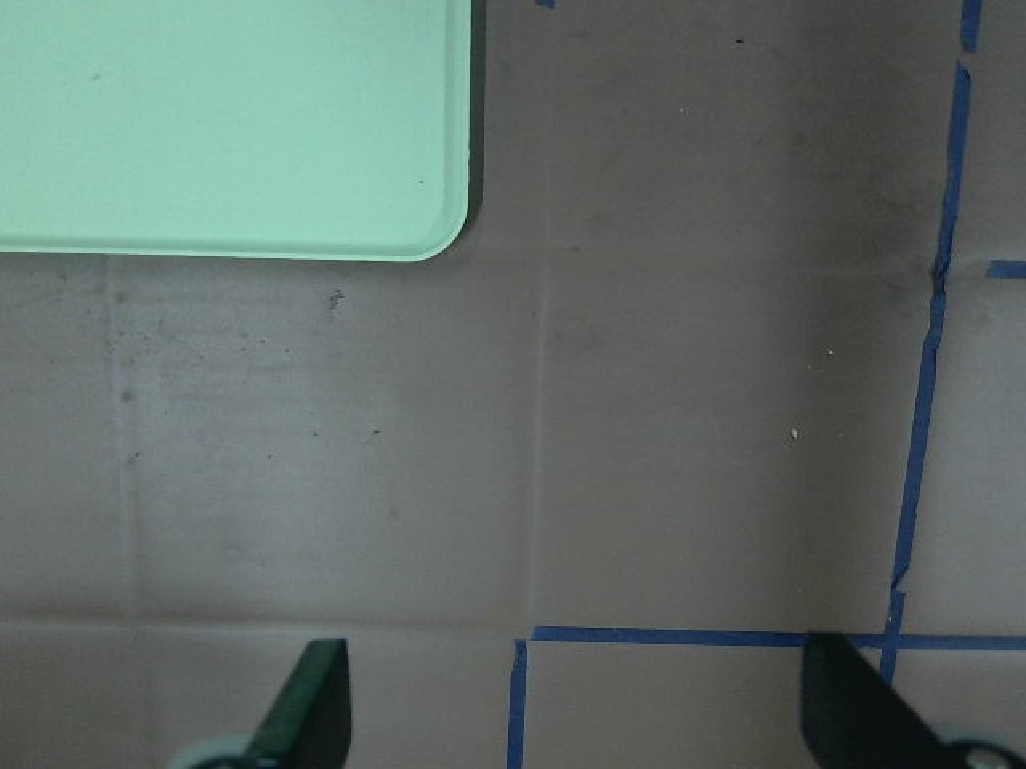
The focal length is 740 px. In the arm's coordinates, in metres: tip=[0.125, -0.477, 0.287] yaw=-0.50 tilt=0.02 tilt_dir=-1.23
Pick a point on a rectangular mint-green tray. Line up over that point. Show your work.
Rectangular mint-green tray: pixel (297, 128)
Going straight down, the gripper lands at: (534, 428)
Gap right in the picture ≈ -0.127 m
Gap up in the picture ≈ 0.174 m
Picture right, in the arm's axes = (cos(yaw), sin(yaw)) = (cos(-0.50), sin(-0.50)) = (0.878, -0.479)
Picture up, in the arm's axes = (-sin(yaw), cos(yaw)) = (0.479, 0.878)
Move = gap right * picture right + gap up * picture up = -0.127 * (0.878, -0.479) + 0.174 * (0.479, 0.878) = (-0.028, 0.214) m
Goal = tip + move = (0.125, -0.477) + (-0.028, 0.214) = (0.097, -0.263) m
Length of the move = sqrt((-0.028)^2 + 0.214^2) = 0.216 m
Already lined up (within 0.02 m)? 0.216 >= 0.02, so no
